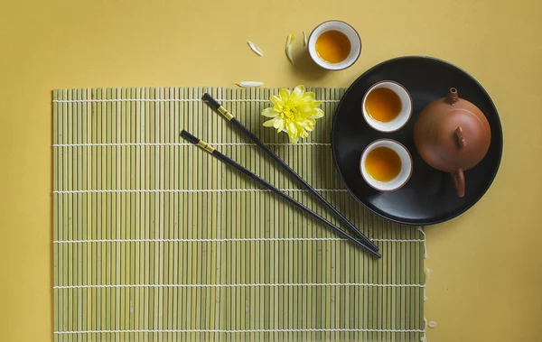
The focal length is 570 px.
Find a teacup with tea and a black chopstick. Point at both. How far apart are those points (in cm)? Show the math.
Teacup with tea: at (386, 165), depth ~ 58.5 cm
Black chopstick: at (273, 189), depth ~ 60.4 cm
Gap in the image plane ~ 12.0 cm
Depth gap = 60.4 - 58.5 = 1.9 cm
Straight-line distance = sqrt(gap in the image plane**2 + depth gap**2) = sqrt(12.0**2 + 1.9**2) = 12.1 cm
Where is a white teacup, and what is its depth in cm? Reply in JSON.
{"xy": [344, 32], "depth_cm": 59.6}
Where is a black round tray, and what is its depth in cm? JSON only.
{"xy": [424, 179], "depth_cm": 59.7}
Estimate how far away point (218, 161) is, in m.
0.613
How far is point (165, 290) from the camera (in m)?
0.617
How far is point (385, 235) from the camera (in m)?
0.617
